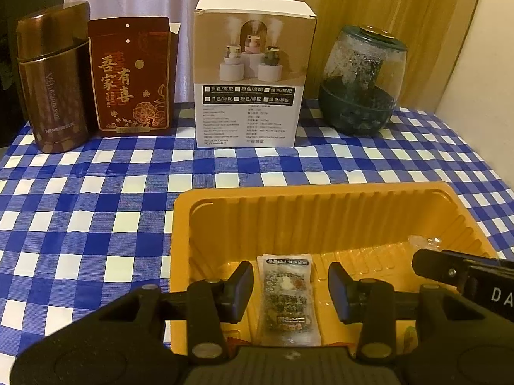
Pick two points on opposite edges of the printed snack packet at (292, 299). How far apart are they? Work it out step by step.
Actual size ≈ 4.0 cm
Endpoints: (262, 300), (314, 299)
Size in the image = √((314 − 262)² + (300 − 299)²) = 52 px
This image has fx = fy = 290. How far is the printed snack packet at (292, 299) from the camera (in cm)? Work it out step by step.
Distance = focal length × actual size ÷ size in the image = 290 × 4.0 ÷ 52 = 22.3 cm
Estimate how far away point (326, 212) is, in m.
0.254
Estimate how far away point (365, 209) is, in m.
0.265
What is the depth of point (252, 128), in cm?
36.6
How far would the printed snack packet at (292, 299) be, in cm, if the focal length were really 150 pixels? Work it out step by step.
Distance = focal length × actual size ÷ size in the image = 150 × 4.0 ÷ 52 = 11.5 cm
